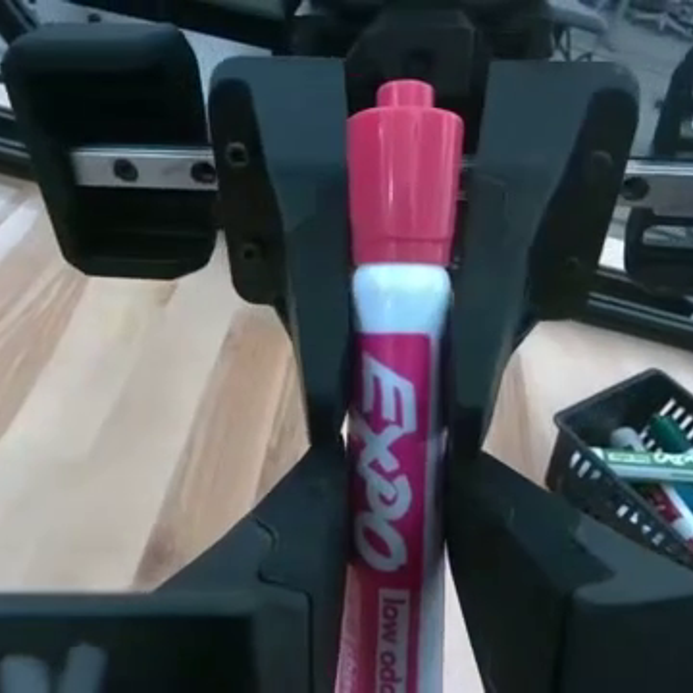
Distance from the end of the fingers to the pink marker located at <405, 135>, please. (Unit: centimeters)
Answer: 5.3 cm
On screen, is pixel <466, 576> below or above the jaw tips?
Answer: below
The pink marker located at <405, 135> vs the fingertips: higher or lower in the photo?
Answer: higher
